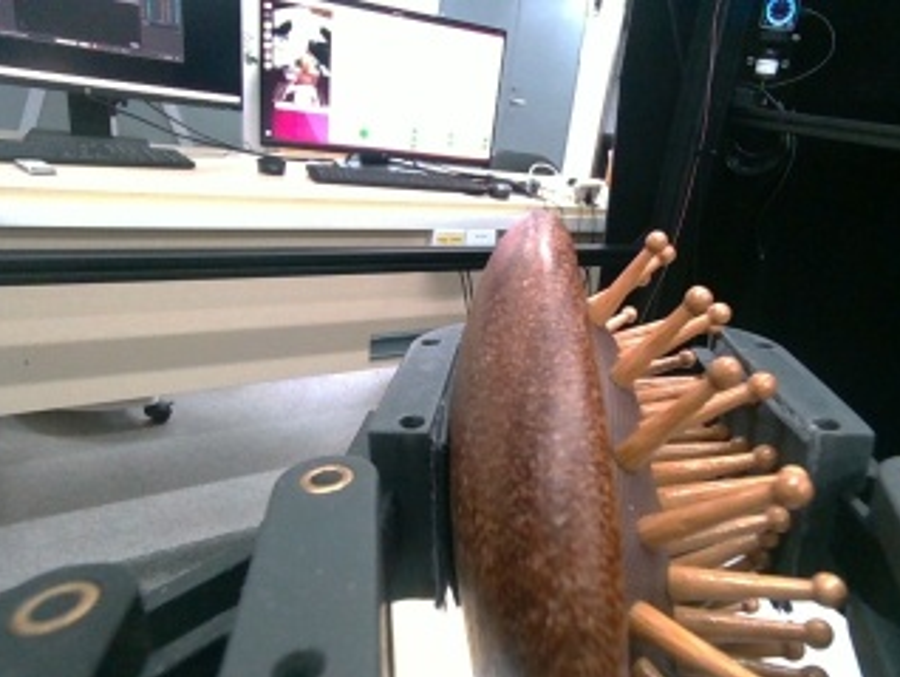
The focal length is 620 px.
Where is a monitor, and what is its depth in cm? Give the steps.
Position in the image: (377, 89)
Opposite edges: (261, 68), (497, 97)
Apparent size = sqrt((497 - 261)^2 + (97 - 68)^2) = 238 px
True size: about 60.5 cm
Depth = focal length * true size / apparent size = 620 * 60.5 / 238 = 157.6 cm
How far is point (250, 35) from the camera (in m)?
1.401
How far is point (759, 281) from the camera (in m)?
1.438
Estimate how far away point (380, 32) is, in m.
1.511
